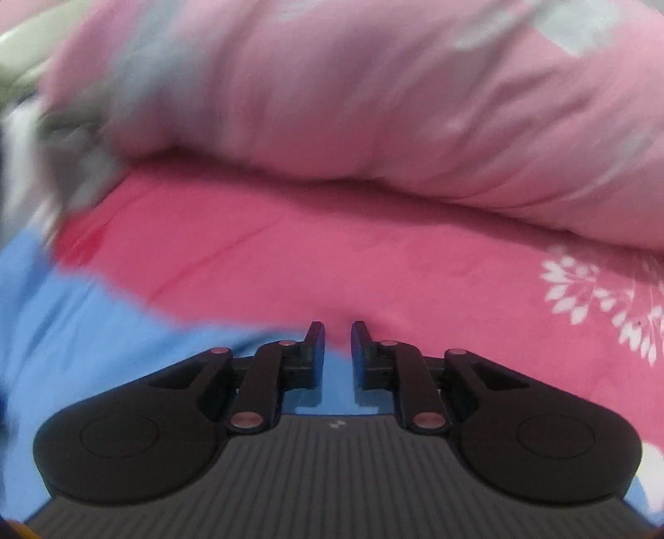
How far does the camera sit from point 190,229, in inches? about 7.9 inches
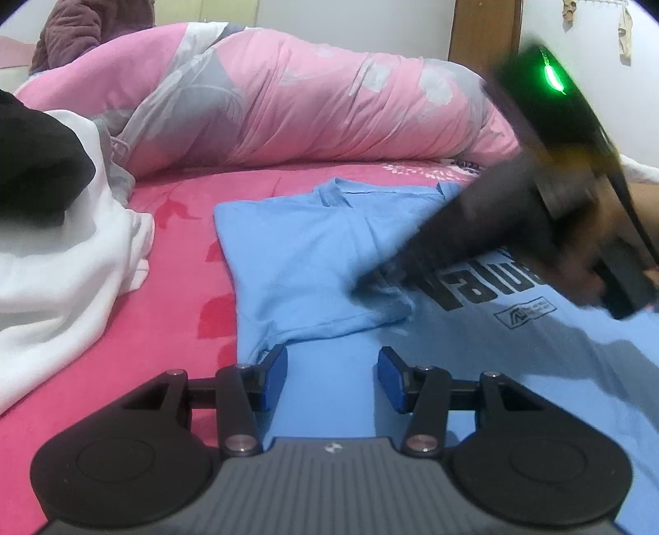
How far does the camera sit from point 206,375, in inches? about 5.7 inches
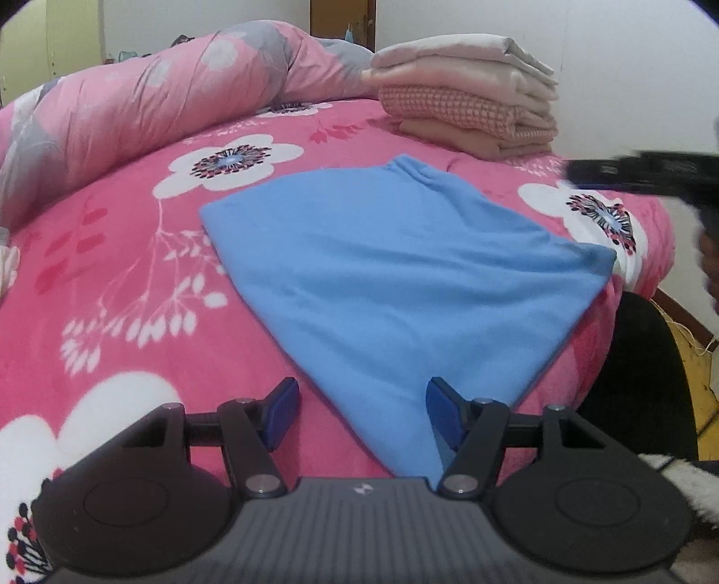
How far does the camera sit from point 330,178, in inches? about 12.8 inches
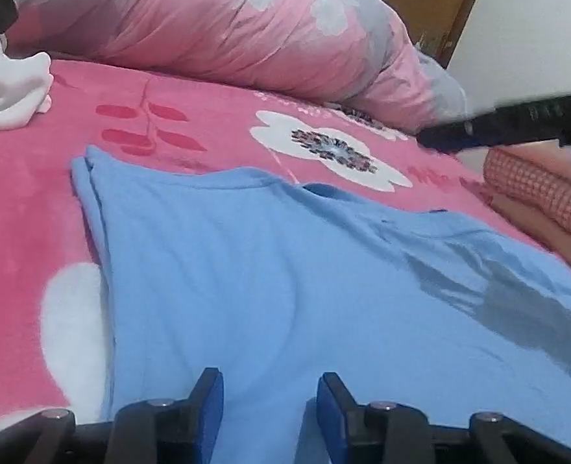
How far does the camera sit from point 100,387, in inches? about 5.4 inches
